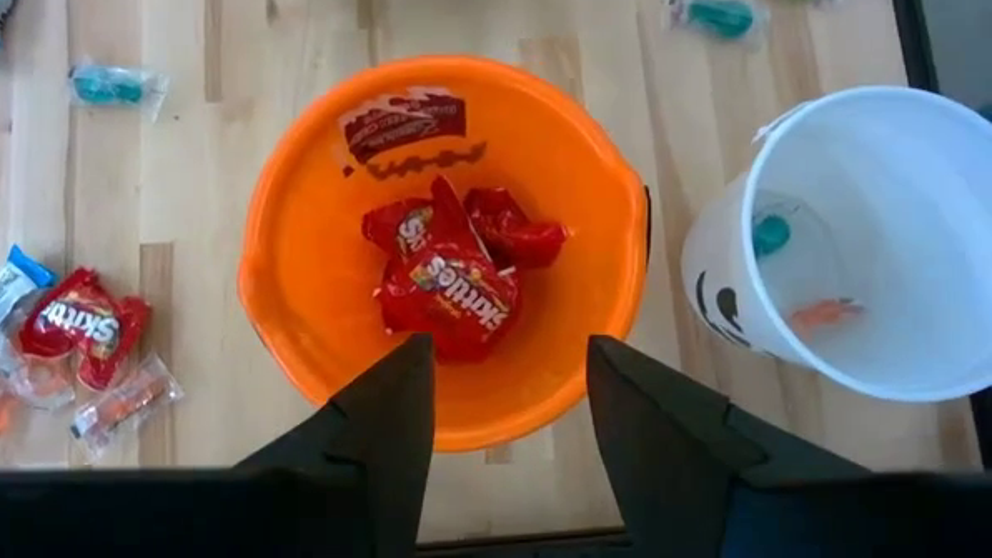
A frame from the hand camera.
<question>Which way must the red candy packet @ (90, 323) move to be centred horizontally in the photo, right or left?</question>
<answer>right</answer>
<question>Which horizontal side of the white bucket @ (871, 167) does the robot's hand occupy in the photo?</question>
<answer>left</answer>
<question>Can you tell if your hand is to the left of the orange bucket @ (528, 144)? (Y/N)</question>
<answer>Y</answer>
